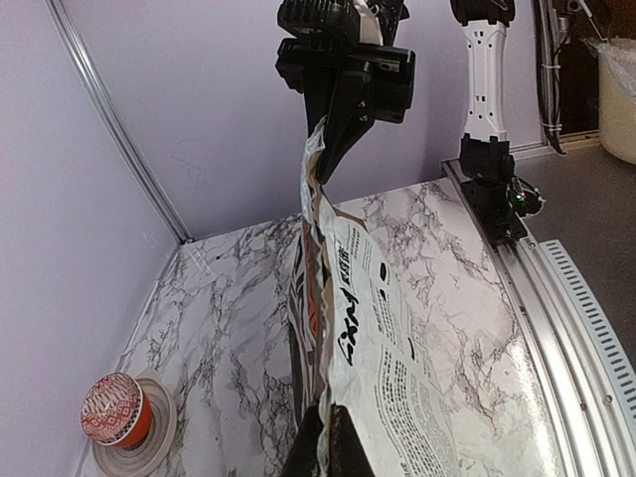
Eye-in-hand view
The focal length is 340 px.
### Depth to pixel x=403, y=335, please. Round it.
About 9 inches

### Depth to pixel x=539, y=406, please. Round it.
About 12 inches

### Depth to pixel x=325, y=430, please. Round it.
About 3 inches

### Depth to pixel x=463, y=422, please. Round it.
About 13 inches

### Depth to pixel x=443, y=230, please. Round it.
About 23 inches

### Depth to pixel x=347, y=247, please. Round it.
About 10 inches

